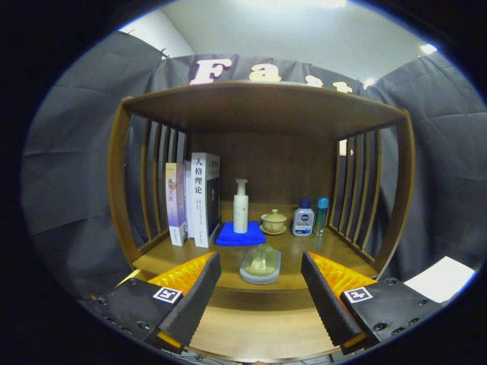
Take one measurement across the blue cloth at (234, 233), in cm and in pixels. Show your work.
Actual span ≈ 11.8 cm
Edges: (219, 234), (262, 232)
Span in the image = √((262 − 219)² + (234 − 232)²) = 43 px
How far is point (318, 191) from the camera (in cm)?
56.7
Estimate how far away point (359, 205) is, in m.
0.376
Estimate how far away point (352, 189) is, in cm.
41.5
